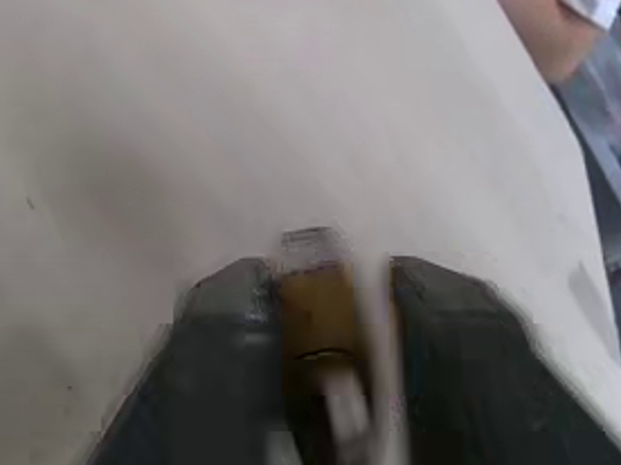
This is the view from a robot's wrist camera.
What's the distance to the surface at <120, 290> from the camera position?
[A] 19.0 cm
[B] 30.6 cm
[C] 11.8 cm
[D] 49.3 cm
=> [C]
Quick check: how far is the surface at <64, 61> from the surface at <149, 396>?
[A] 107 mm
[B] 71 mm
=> [B]
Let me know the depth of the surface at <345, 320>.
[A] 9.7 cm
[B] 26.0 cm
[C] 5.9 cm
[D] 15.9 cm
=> [A]
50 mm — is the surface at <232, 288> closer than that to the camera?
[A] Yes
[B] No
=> [B]
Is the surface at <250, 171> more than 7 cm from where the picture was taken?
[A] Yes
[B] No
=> [A]
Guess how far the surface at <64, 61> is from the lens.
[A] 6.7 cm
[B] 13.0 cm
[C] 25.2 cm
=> [B]
